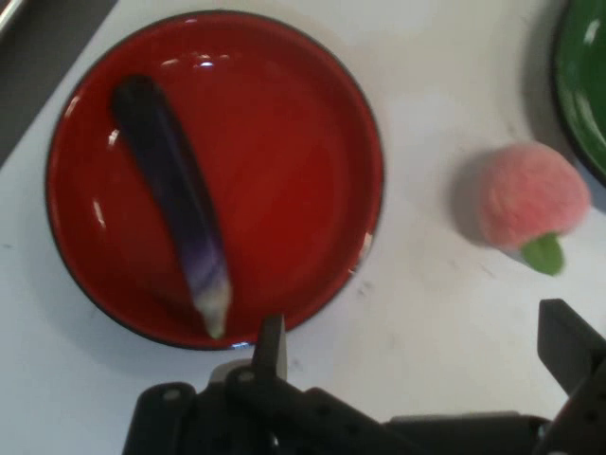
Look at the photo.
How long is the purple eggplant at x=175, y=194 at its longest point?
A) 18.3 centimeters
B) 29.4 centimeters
A
